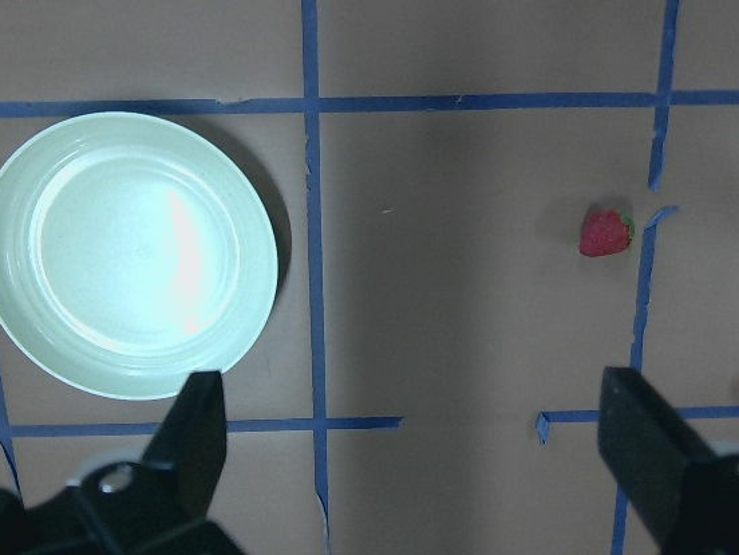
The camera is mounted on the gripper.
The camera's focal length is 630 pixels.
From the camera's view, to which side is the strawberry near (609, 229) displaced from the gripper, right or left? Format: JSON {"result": "right"}
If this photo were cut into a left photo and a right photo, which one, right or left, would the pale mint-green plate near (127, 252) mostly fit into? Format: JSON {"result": "left"}
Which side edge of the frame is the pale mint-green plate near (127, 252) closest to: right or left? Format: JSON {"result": "left"}
